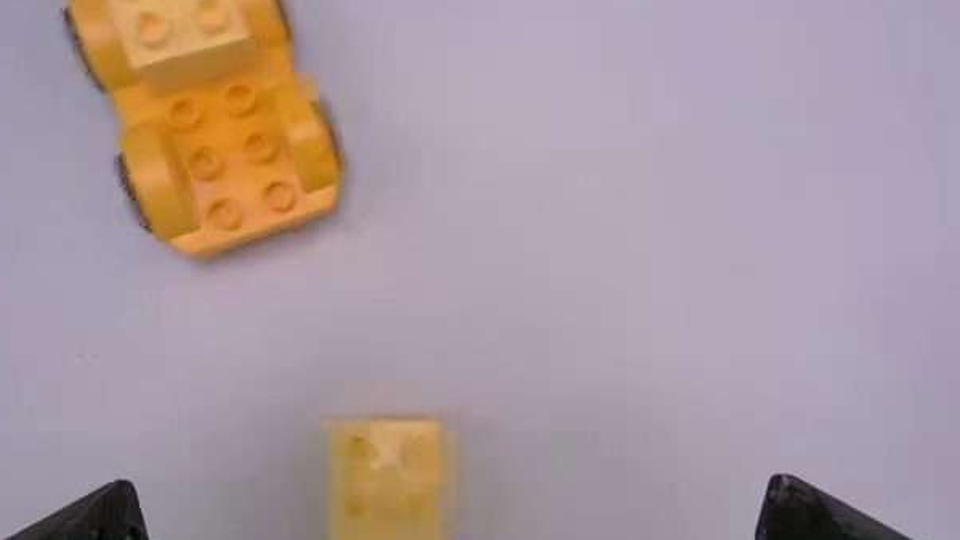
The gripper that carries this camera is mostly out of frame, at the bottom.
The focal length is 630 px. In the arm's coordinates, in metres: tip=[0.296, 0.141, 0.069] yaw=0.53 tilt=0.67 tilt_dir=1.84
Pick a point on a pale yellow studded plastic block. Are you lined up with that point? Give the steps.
Pale yellow studded plastic block: pixel (391, 465)
Going straight down, the gripper lands at: (394, 463)
Error right in the image ≈ -0.001 m
Error up in the image ≈ -0.001 m
Image right, in the arm's axes = (cos(yaw), sin(yaw)) = (cos(0.53), sin(0.53)) = (0.863, 0.506)
Image up, in the arm's axes = (-sin(yaw), cos(yaw)) = (-0.506, 0.863)
Move = error right * image right + error up * image up = -0.001 * (0.863, 0.506) + (-0.001) * (-0.506, 0.863) = (0.000, -0.001) m
Goal = tip + move = (0.296, 0.141) + (0.000, -0.001) = (0.296, 0.140) m
Distance to move = sqrt(0.000^2 + (-0.001)^2) = 0.001 m
Lined up (within 0.02 m)? 0.001 < 0.02, so yes
